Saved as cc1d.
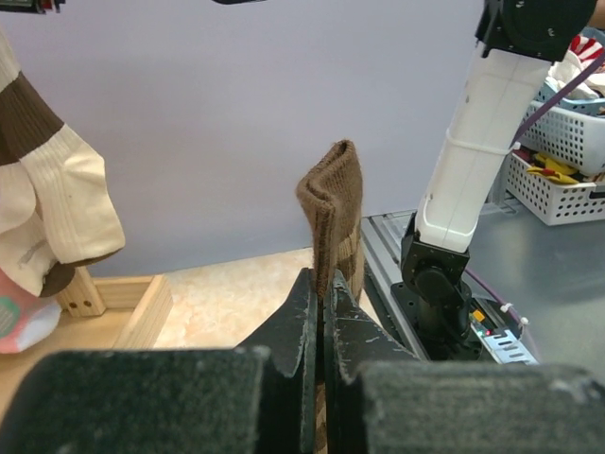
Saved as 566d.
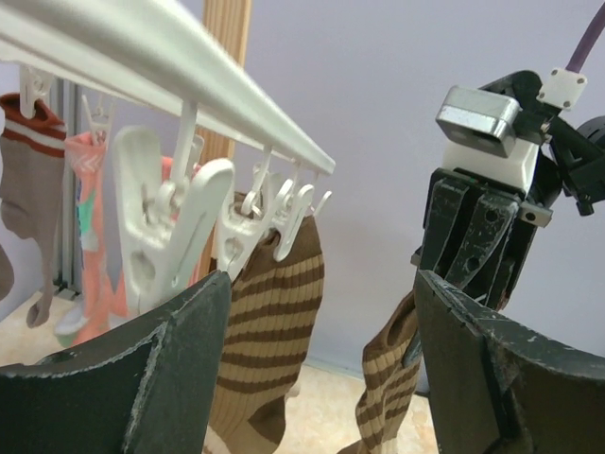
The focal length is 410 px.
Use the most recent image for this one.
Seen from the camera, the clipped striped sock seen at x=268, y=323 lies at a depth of 29 cm.
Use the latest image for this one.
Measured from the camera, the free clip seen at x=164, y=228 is 12 cm away.
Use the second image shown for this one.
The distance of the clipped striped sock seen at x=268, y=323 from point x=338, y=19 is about 45 cm.
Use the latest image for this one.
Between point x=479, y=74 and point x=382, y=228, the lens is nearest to point x=479, y=74.
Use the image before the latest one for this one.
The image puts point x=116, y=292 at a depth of 60 cm.
